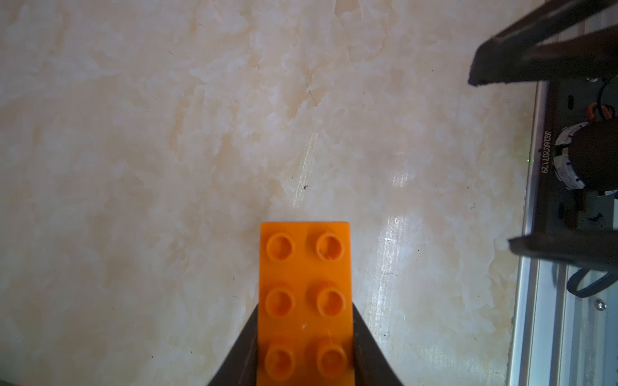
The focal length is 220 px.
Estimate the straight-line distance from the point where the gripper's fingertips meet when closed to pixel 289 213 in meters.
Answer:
0.120

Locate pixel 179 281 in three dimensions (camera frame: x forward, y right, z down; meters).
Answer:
(0.199, -0.115, 0.080)

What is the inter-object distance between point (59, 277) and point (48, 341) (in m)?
0.050

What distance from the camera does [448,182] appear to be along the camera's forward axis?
0.731 feet

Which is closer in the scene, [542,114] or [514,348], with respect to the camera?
[514,348]

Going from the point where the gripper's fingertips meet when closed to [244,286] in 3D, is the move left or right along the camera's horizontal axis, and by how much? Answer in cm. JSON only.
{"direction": "left", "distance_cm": 5.6}

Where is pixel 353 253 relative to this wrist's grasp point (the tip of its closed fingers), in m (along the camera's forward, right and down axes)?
(0.115, 0.047, 0.009)

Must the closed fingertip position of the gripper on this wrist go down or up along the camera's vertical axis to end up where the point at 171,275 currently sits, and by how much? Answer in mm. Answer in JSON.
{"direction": "down", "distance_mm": 24}

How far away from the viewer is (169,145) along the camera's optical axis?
213 millimetres

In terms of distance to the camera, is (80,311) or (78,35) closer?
(80,311)

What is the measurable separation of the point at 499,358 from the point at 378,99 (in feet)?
0.864

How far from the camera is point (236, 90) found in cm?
22.3

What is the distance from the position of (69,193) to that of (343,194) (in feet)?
0.854

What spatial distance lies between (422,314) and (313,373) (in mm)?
185

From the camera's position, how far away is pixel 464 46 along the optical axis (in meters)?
0.243

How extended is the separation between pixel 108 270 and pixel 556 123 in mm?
470

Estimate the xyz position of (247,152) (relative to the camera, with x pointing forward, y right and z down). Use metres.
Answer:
(0.216, -0.058, -0.035)

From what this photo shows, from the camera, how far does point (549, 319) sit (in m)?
0.211

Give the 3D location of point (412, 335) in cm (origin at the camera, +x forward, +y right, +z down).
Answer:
(20.3, 10.2, 12.9)

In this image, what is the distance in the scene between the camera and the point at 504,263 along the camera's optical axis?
21.6cm

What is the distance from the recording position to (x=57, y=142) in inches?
8.21

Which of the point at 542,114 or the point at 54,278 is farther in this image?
the point at 542,114

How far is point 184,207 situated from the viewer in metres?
0.207

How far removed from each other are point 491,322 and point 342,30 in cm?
31.8

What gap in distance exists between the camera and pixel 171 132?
21.5 cm
